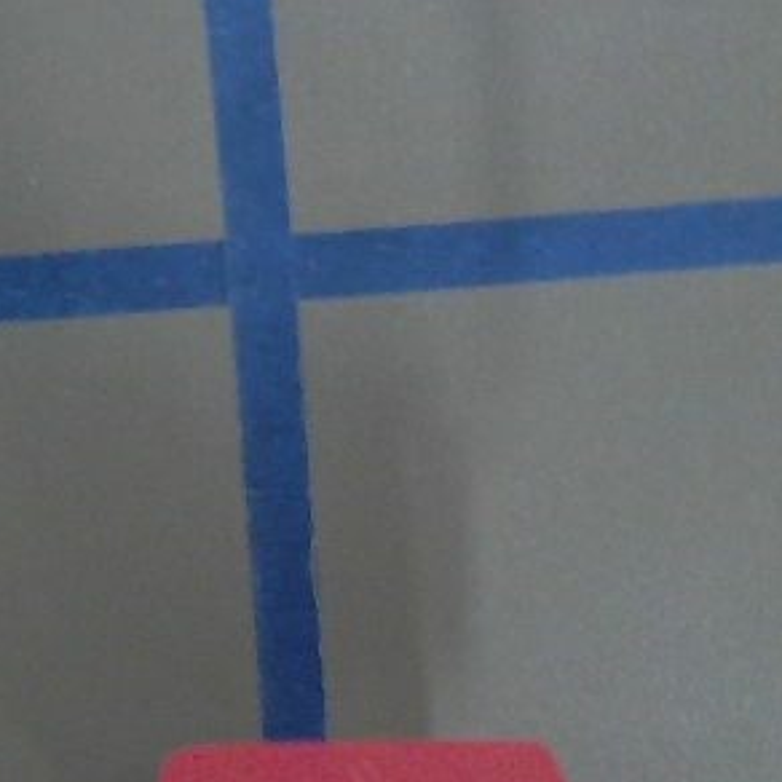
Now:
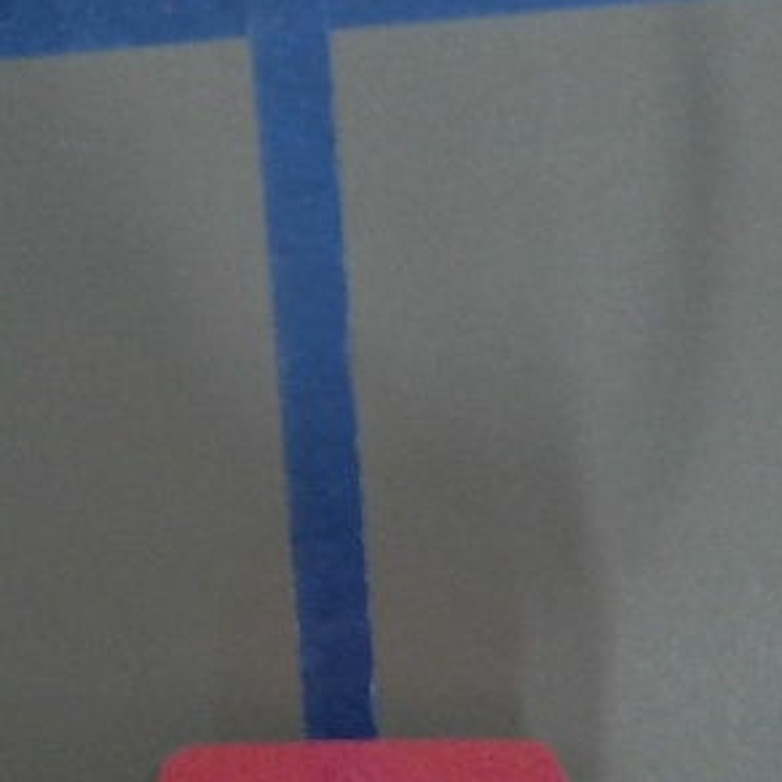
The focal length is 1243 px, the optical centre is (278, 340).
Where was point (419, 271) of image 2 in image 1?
[374, 503]
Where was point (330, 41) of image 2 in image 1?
[298, 310]
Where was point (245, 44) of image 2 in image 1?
[226, 311]
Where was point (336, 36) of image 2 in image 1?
[303, 305]
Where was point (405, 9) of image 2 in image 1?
[362, 284]
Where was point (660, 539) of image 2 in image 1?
[580, 732]
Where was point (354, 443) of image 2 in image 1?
[319, 650]
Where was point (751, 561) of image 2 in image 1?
[657, 749]
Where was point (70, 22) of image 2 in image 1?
[77, 292]
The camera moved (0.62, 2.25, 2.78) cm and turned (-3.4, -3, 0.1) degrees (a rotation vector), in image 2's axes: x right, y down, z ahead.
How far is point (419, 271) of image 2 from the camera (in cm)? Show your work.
In image 1: (374, 503)
Lens distortion: small
Without the rotation = (374, 503) rotated by (3.4, 3, -0.1) degrees = (439, 429)
Disparity in y = 429 - 271 = 158 px
Pixels from centre = 429 - 340 = 89 px
Depth = (focal length * move down - pixels from centre * move ahead) / disparity = (1243 * 2.25 - 89 * 2.78) / 158 = (2796.75 - 247.42) / 158 = 2549.33 / 158 = 16.1 cm
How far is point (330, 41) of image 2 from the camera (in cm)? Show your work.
In image 1: (298, 310)
Lens distortion: small
Without the rotation = (298, 310) rotated by (3.4, 3, -0.1) degrees = (363, 236)
Disparity in y = 236 - 41 = 195 px
Pixels from centre = 236 - 340 = -104 px
Depth = (focal length * move down - pixels from centre * move ahead) / disparity = (1243 * 2.25 - (-104) * 2.78) / 195 = (2796.75 - (-289.12)) / 195 = 3085.87 / 195 = 15.8 cm
